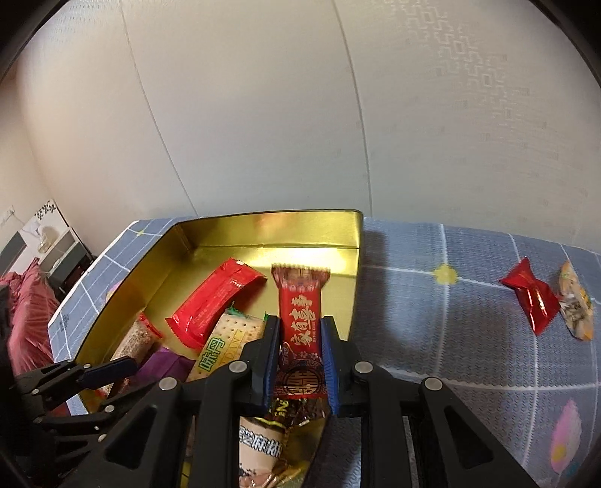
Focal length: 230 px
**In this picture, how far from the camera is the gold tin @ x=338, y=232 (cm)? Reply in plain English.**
The gold tin @ x=338, y=232 sits about 24.5 centimetres away.

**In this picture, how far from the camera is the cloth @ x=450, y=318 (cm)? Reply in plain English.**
The cloth @ x=450, y=318 sits about 16.2 centimetres away.

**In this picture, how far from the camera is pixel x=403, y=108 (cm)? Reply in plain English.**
Pixel x=403, y=108 sits about 20.8 centimetres away.

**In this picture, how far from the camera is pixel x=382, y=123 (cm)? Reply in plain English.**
Pixel x=382, y=123 sits about 23.4 centimetres away.

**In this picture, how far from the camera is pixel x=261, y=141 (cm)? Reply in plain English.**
Pixel x=261, y=141 sits about 31.6 centimetres away.

